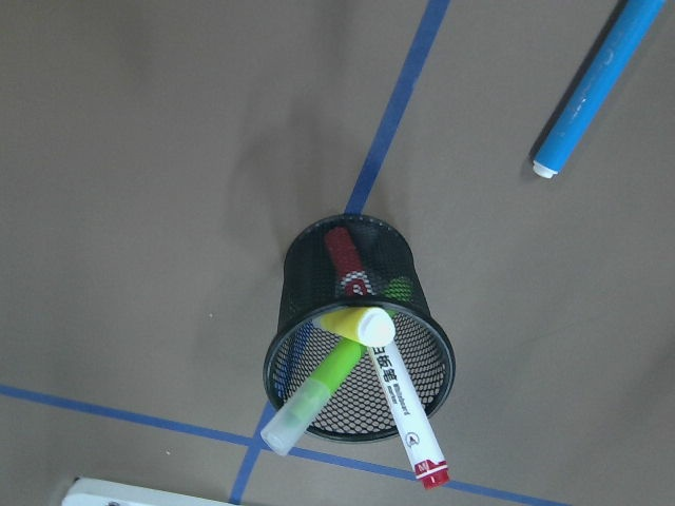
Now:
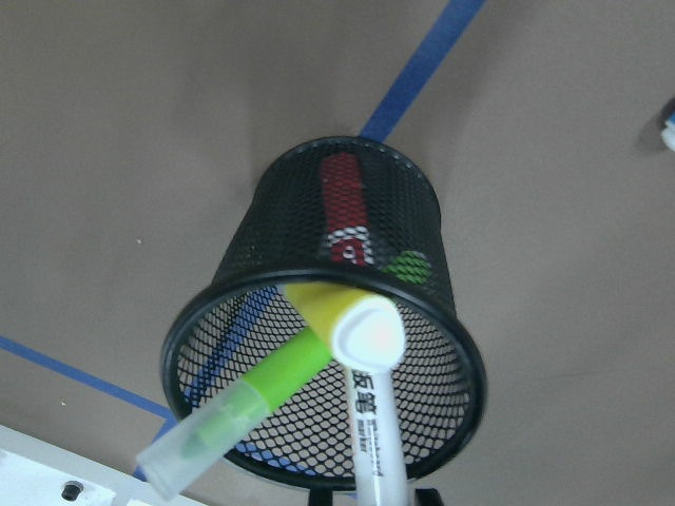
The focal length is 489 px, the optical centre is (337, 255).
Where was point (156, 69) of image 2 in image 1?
[208, 202]
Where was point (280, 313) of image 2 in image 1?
[319, 337]
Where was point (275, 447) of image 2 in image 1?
[338, 421]
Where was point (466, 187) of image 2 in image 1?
[421, 228]
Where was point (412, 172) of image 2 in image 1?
[384, 227]
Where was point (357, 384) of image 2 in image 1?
[381, 365]
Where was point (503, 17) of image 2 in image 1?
[414, 126]
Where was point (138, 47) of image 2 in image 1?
[195, 193]
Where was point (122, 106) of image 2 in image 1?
[189, 230]
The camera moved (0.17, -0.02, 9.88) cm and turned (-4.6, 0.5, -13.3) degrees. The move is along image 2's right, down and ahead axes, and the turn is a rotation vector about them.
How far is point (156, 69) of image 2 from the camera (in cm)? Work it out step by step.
Match in image 1: (208, 202)
Lens distortion: small
Corrected for the turn = (208, 202) rotated by (4.6, -0.5, 13.3) degrees = (222, 133)
Parallax in x = 222 - 156 = 66 px
Pixels from centre = 222 - 337 = -115 px
Depth = (focal length * move right - pixels from centre * move ahead) / parallax = (489 * 0.17 - (-115) * 9.88) / 66 = (83.13 - (-1136.2)) / 66 = 1219.33 / 66 = 18.5 cm
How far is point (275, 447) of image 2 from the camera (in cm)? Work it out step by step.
Match in image 1: (338, 421)
Lens distortion: small
Corrected for the turn = (338, 421) rotated by (4.6, -0.5, 13.3) degrees = (301, 374)
Parallax in y = 374 - 447 = -73 px
Pixels from centre = 374 - 255 = 119 px
Depth = (focal length * move down - pixels from centre * move ahead) / parallax = (489 * (-0.02) - 119 * 9.88) / (-73) = (-9.78 - 1175.72) / (-73) = -1185.5 / (-73) = 16.2 cm
